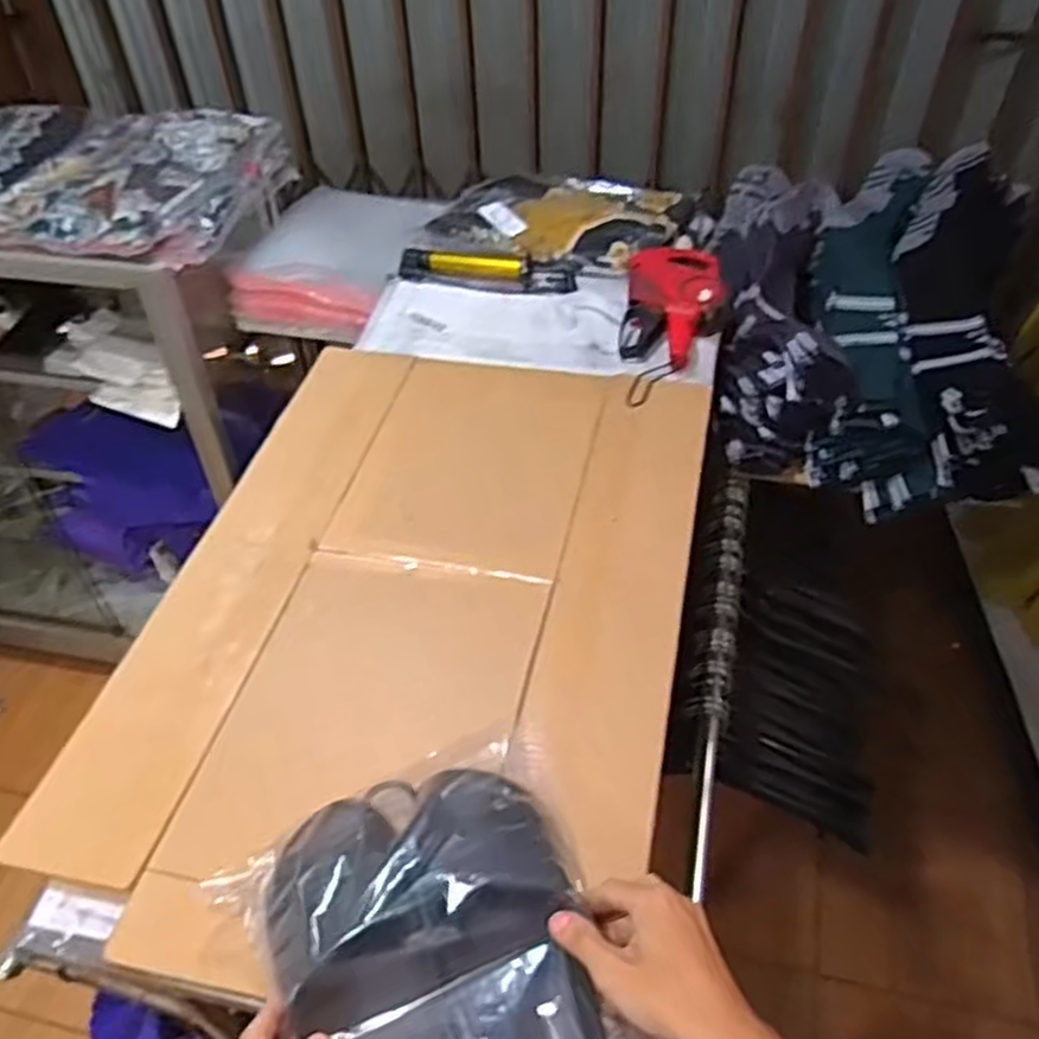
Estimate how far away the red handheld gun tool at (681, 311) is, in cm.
108.1
